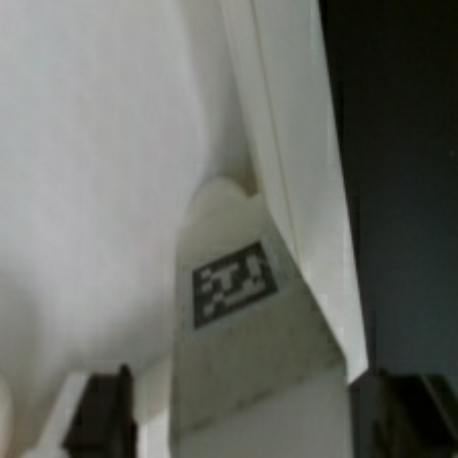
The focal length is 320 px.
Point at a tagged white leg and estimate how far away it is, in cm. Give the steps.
Position in the image: (236, 307)
Edges: (176, 327), (330, 327)
Apparent size = 330 - 176 = 154 px
Real size ≈ 3.4 cm
Distance = focal length * real size / apparent size = 320 * 3.4 / 154 = 7.1 cm
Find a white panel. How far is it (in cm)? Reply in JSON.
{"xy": [103, 185], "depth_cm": 13.1}
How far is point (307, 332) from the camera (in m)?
0.06
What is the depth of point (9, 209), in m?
0.13
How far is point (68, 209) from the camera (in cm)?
13.1
